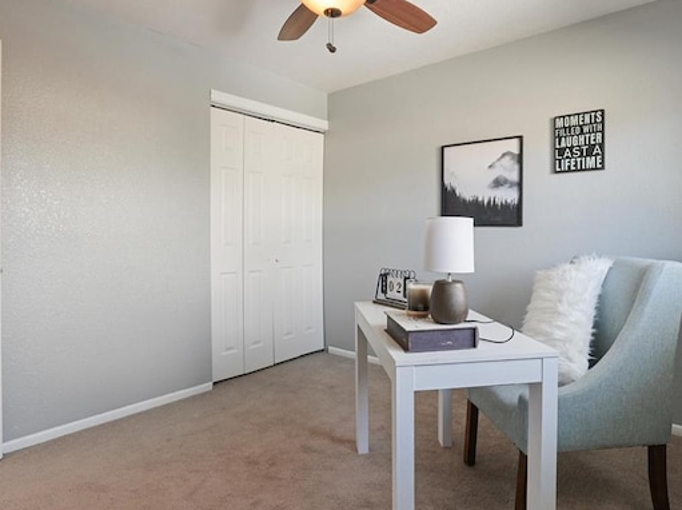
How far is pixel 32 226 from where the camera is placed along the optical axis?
2.31m

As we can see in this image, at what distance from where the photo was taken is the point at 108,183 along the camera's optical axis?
256cm

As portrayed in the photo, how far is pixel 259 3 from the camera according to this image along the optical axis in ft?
7.62

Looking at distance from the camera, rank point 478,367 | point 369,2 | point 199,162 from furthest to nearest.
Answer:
point 199,162, point 369,2, point 478,367

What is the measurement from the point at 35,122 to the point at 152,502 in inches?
76.3

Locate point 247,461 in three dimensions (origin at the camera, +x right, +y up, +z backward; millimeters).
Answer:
(-441, -982, -2121)

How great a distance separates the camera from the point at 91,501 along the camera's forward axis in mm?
1849

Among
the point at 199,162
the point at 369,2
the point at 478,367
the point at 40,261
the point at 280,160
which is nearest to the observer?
the point at 478,367

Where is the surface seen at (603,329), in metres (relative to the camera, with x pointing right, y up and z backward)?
(1.12, -0.31, -1.78)

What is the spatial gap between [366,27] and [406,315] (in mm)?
1860

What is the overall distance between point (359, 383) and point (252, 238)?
1639 mm

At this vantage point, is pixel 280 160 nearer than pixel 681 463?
No

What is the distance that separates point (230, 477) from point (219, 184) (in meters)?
1.94

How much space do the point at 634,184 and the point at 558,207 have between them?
0.43 metres

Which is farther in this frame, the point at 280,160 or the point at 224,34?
the point at 280,160

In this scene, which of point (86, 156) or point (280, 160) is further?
point (280, 160)

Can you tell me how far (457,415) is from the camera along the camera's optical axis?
2.59 metres

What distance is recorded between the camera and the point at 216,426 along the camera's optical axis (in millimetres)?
2517

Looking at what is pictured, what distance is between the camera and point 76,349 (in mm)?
2487

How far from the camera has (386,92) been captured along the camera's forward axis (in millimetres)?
3461

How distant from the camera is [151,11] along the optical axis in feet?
8.06

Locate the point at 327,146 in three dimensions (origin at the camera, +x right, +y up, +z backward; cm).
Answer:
(-12, 100, -389)

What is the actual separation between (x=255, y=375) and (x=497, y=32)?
2.95 m
